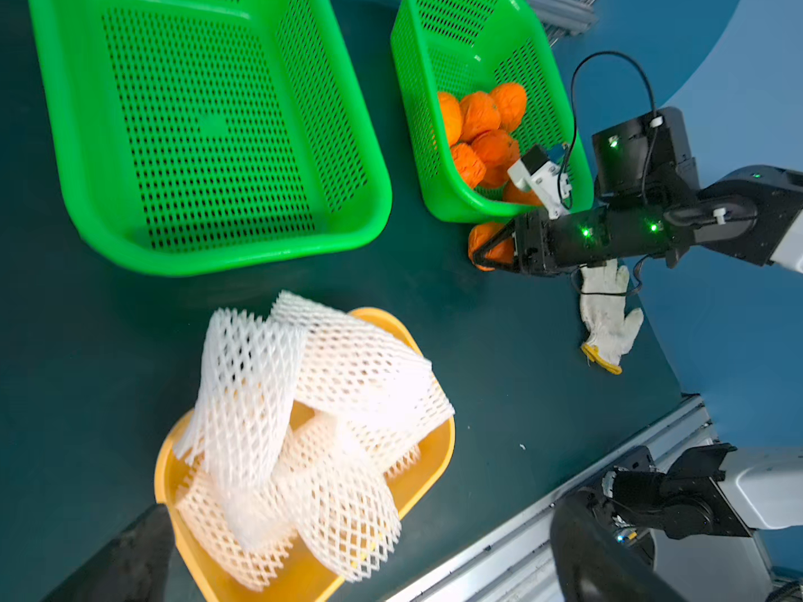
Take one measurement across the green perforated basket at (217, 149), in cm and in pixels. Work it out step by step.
Real span ≈ 25.2 cm
Edge pixels: (49, 112), (349, 59)
Span in the image = √((349 − 49)² + (112 − 59)²) = 305 px
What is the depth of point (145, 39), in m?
0.392
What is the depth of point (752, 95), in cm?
55.6
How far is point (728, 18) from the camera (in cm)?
56.8
